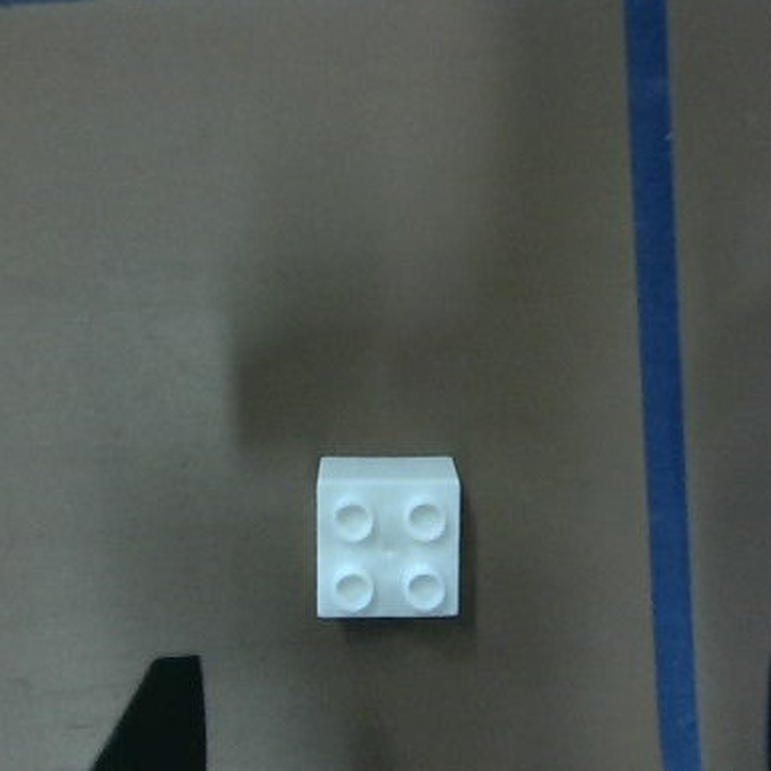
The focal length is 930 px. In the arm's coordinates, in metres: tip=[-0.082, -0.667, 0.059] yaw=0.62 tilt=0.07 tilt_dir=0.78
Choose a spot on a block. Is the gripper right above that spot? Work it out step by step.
Block: at (388, 510)
Spot straight below the gripper: (461, 566)
Gap right in the image: about -0.017 m
Gap up in the image: about 0.013 m
Image right, in the arm's axes = (cos(yaw), sin(yaw)) = (cos(0.62), sin(0.62)) = (0.814, 0.581)
Image up, in the arm's axes = (-sin(yaw), cos(yaw)) = (-0.581, 0.814)
Move = gap right * image right + gap up * image up = -0.017 * (0.814, 0.581) + 0.013 * (-0.581, 0.814) = (-0.021, 0.001) m
New position = tip + move = (-0.082, -0.667) + (-0.021, 0.001) = (-0.103, -0.666) m
Distance to move = sqrt((-0.021)^2 + 0.001^2) = 0.021 m
Lined up (within 0.02 m)? 0.021 >= 0.02, so no
